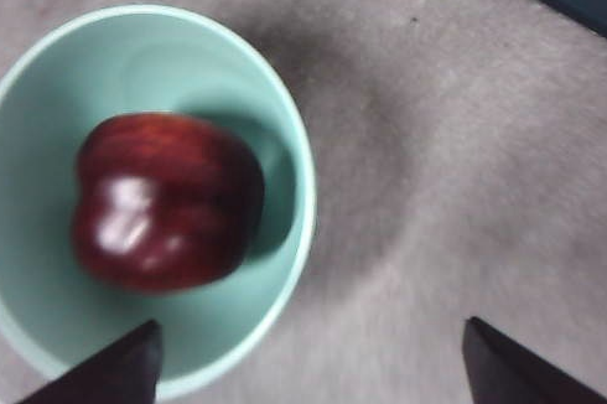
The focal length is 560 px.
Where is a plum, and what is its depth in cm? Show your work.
Pixel: (167, 202)
Endpoints: (80, 198), (260, 209)
Size in pixels = sqrt((260 - 80)**2 + (209 - 198)**2) = 180 px
True size ~ 5.9 cm
Distance from the camera = focal length * true size / size in pixels = 560 * 5.9 / 180 = 18.4 cm
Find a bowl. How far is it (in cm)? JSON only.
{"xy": [42, 94], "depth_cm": 19.6}
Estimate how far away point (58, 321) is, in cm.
19.5
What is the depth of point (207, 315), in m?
0.205
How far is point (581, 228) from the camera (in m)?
0.194
